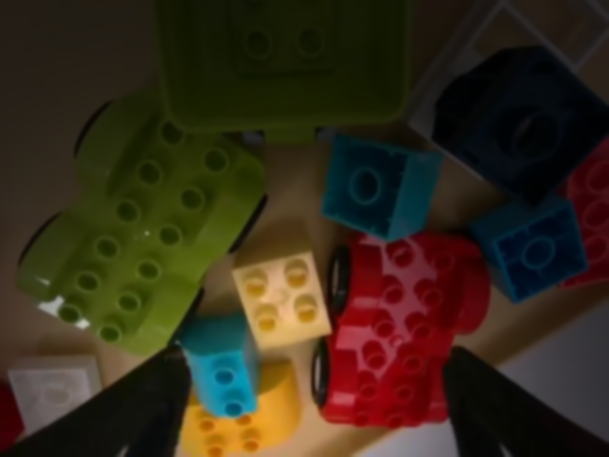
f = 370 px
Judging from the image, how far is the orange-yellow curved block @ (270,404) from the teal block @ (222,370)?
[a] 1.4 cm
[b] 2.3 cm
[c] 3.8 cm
[c] 3.8 cm
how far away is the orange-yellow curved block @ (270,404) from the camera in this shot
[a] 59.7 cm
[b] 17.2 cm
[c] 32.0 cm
[b] 17.2 cm
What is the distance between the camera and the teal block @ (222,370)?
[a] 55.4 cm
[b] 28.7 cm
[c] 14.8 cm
[c] 14.8 cm
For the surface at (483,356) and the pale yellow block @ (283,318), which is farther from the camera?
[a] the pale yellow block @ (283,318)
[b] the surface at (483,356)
[b] the surface at (483,356)
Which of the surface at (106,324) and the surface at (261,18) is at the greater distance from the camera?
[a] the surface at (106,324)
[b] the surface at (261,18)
[a] the surface at (106,324)
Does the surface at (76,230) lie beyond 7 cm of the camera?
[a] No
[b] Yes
[b] Yes
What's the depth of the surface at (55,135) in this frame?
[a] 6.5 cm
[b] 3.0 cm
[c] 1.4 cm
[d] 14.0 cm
[d] 14.0 cm
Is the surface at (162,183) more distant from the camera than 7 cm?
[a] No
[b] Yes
[b] Yes
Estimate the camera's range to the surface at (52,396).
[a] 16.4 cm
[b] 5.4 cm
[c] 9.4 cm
[a] 16.4 cm
